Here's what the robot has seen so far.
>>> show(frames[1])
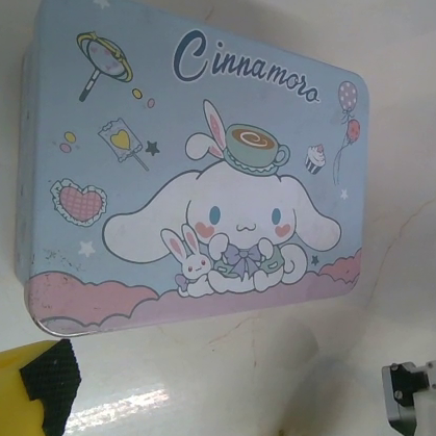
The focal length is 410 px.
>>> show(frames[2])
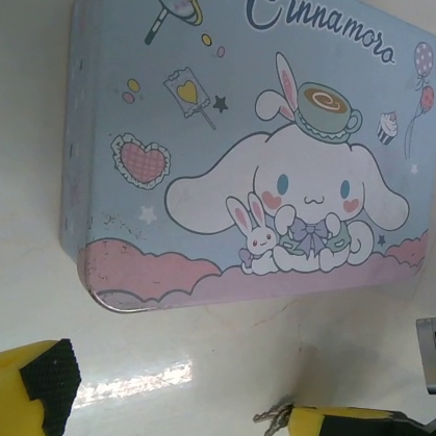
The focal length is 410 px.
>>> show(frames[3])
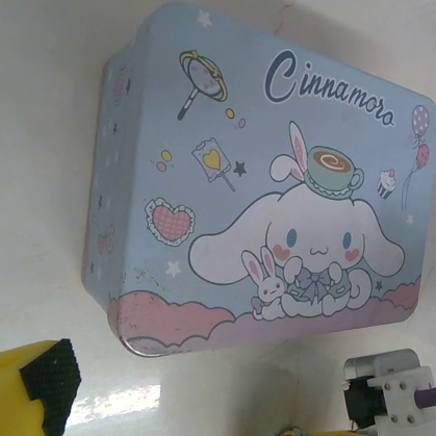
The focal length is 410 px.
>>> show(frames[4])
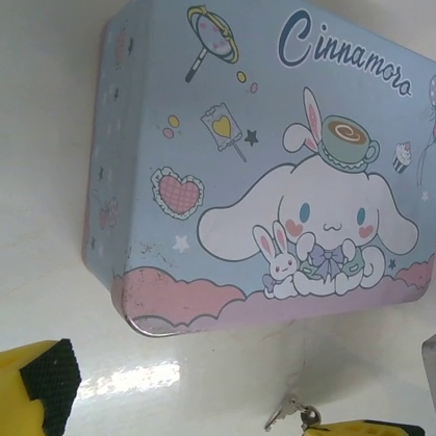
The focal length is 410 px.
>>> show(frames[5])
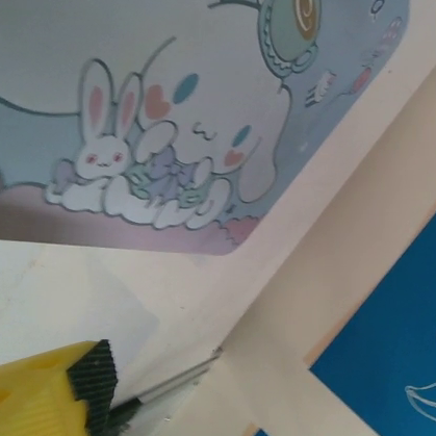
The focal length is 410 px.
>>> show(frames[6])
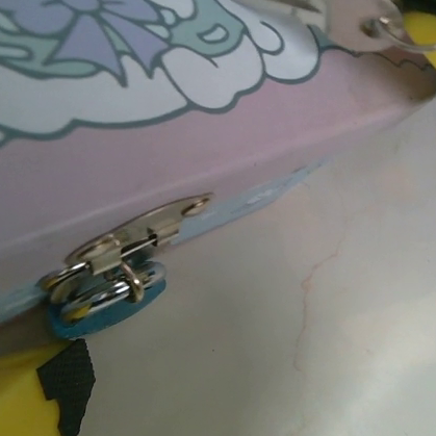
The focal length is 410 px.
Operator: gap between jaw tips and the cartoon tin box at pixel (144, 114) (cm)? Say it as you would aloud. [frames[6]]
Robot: six centimetres
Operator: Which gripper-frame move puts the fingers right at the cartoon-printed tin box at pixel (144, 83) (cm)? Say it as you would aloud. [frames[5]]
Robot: three centimetres left, six centimetres up, two centimetres forward
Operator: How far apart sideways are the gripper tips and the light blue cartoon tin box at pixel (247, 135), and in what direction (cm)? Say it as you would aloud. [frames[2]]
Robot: one centimetre left
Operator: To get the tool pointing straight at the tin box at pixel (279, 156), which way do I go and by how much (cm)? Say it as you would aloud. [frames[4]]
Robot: zero centimetres right, two centimetres up
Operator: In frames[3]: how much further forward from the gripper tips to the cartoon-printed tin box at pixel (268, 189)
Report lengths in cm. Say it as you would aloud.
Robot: nine centimetres
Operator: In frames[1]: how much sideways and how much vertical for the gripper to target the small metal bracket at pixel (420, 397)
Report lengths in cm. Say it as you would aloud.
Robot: ten centimetres right, sixteen centimetres down
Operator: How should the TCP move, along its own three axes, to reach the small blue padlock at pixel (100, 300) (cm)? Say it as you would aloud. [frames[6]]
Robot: four centimetres left, two centimetres up, zero centimetres back
